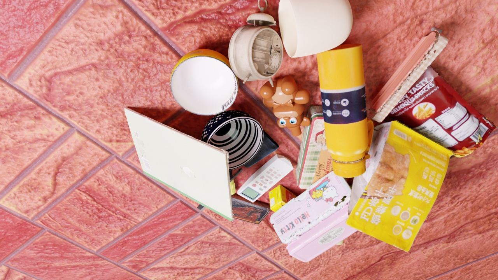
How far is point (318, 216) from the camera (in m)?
0.73
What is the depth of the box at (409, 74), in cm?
64.5
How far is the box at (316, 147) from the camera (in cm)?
76.2
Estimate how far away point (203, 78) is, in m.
0.60
